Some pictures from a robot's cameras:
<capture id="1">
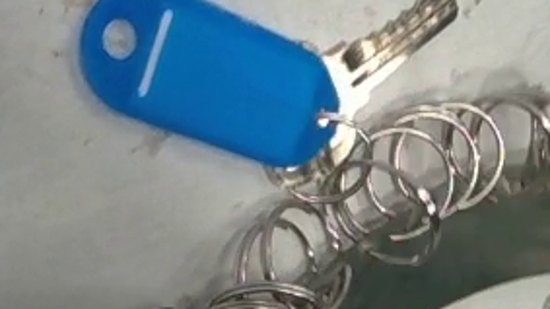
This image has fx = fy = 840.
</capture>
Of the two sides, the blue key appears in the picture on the left.
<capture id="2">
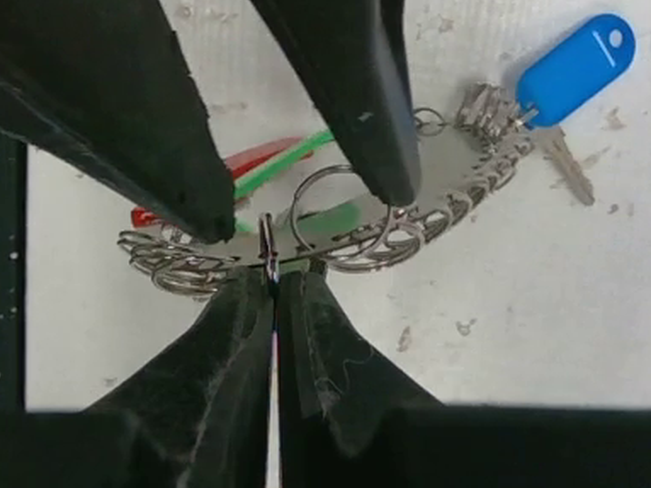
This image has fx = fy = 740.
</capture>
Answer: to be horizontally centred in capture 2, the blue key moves left.
